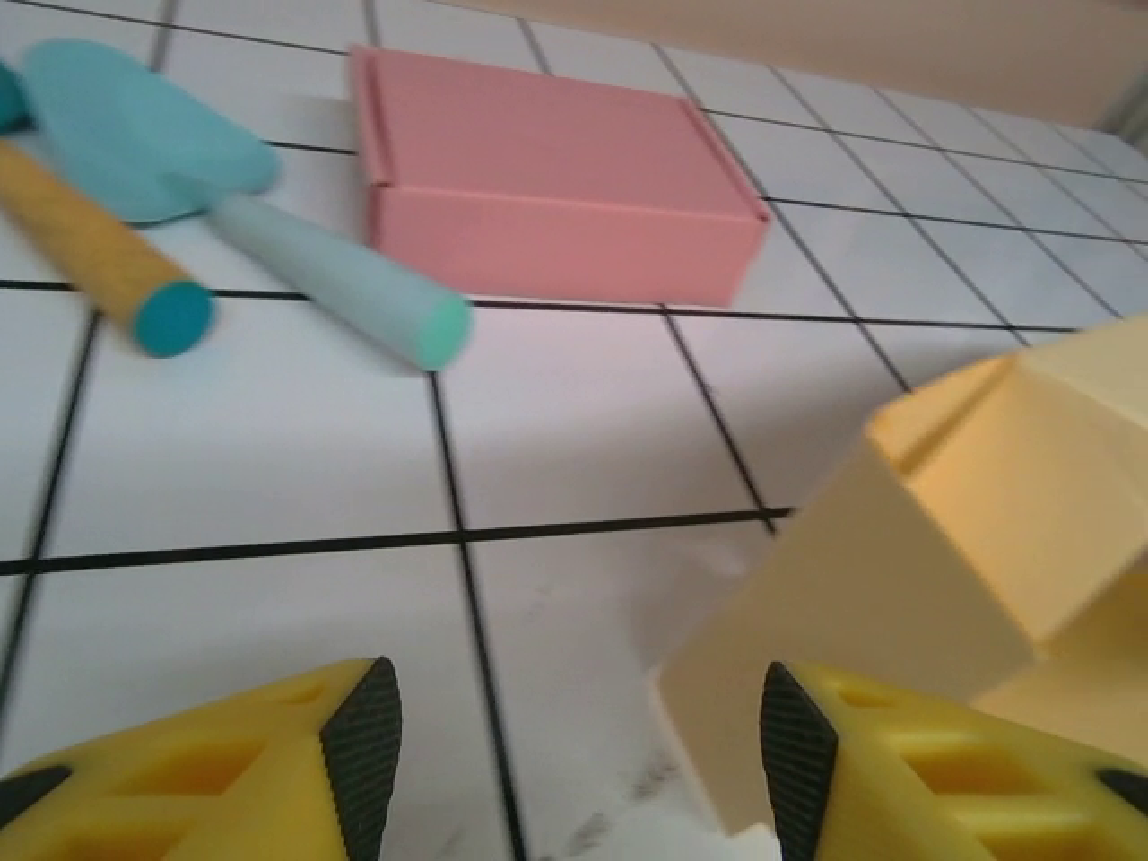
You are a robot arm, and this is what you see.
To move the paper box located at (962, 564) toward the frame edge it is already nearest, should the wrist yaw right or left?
left
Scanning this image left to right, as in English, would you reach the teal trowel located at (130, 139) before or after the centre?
before
